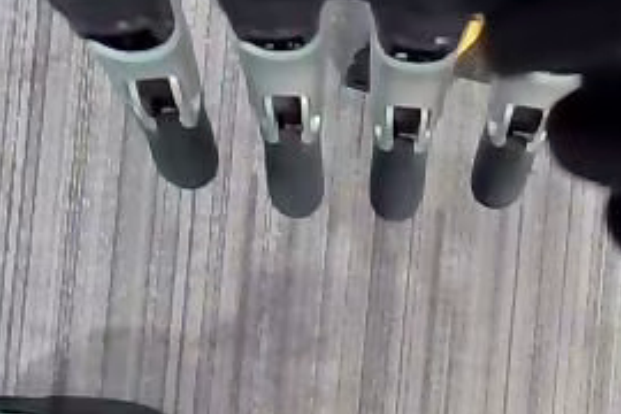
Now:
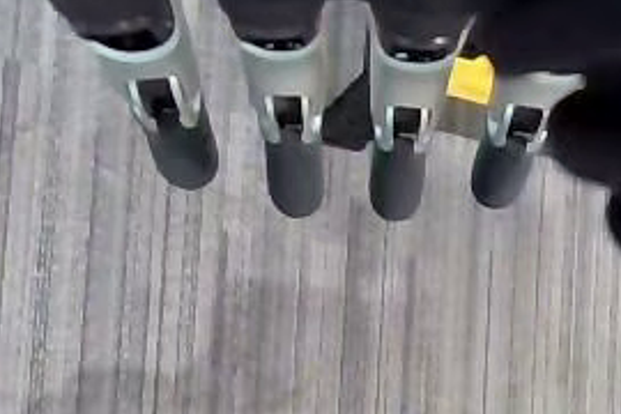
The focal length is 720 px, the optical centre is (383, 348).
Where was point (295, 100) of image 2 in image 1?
on the gripper
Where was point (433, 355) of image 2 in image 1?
[459, 311]
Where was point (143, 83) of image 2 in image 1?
on the gripper
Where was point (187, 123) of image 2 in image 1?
on the gripper
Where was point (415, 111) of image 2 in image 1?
on the gripper
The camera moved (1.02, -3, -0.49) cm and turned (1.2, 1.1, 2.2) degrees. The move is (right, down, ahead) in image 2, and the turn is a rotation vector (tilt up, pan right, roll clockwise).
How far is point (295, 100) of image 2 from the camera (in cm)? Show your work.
Match in image 1: it moves with the camera, so can't triangulate
Depth by eye: about 14.5 cm
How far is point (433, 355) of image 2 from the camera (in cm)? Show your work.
Match in image 1: (459, 311)
Lens distortion: small
With the camera's turn undone = (459, 311) rotated by (-1.2, -1.1, -2.2) degrees = (444, 324)
Shift in y = 324 - 355 = -31 px
Pixels from centre = 324 - 348 = -24 px
Depth = (focal length * move down - pixels from centre * move ahead) / shift = (720 * (-3) - (-24) * (-0.49)) / (-31) = (-2160 - 11.76) / (-31) = -2171.76 / (-31) = 70.1 cm
